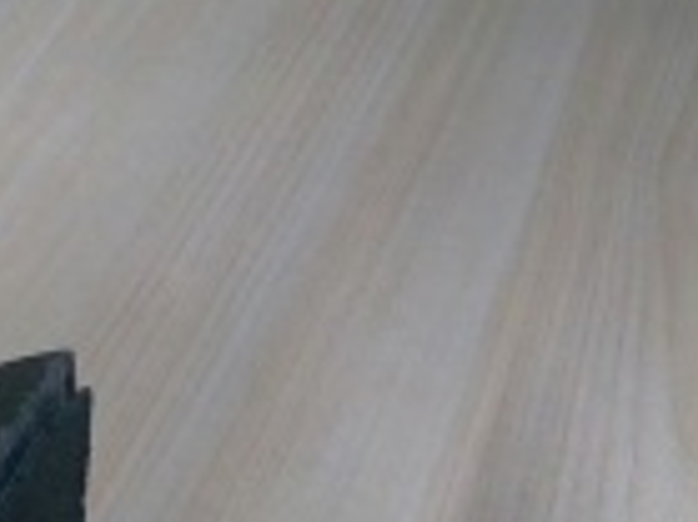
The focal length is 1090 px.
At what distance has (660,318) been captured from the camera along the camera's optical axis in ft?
0.578

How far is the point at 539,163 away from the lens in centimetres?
19.7

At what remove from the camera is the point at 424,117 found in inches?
7.93

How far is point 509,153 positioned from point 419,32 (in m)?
0.035

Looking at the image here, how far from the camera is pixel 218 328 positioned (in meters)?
0.166

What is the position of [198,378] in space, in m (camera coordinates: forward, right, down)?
(0.160, -0.022, 0.018)

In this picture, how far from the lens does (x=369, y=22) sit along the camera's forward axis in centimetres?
21.8

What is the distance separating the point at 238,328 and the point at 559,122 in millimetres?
76

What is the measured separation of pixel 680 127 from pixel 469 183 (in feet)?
0.146

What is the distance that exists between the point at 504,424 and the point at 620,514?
2.1 centimetres

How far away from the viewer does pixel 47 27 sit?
0.683 feet

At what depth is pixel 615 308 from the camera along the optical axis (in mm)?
177

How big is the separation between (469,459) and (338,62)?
87 millimetres

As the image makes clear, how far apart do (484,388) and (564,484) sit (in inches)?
0.75

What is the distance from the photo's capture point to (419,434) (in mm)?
158

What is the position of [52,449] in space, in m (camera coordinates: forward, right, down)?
(0.088, -0.024, 0.016)

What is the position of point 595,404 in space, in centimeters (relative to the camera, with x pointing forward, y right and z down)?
(16.4, 3.7, 2.2)

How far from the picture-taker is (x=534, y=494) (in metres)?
0.153
